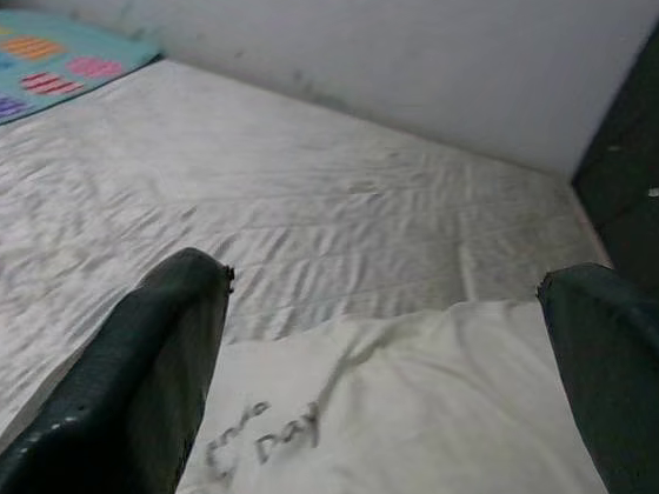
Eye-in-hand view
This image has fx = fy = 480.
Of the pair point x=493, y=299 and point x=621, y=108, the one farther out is point x=621, y=108.
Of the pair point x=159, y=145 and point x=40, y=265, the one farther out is point x=159, y=145.
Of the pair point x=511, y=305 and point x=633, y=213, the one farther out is point x=633, y=213.
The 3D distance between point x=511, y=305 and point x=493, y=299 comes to 23.5 cm.
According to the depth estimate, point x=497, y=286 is 83.6 cm from the camera.
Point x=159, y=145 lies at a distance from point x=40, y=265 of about 41.2 cm.
